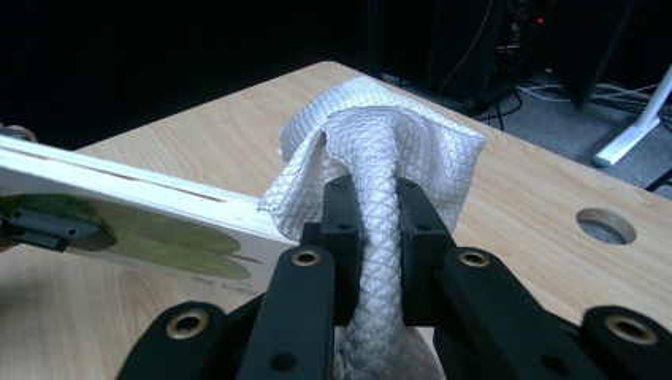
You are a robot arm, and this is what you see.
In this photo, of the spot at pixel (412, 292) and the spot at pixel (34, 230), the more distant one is the spot at pixel (34, 230).
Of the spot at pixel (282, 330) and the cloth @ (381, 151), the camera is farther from the cloth @ (381, 151).
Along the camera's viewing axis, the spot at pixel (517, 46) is 161.9 cm out.
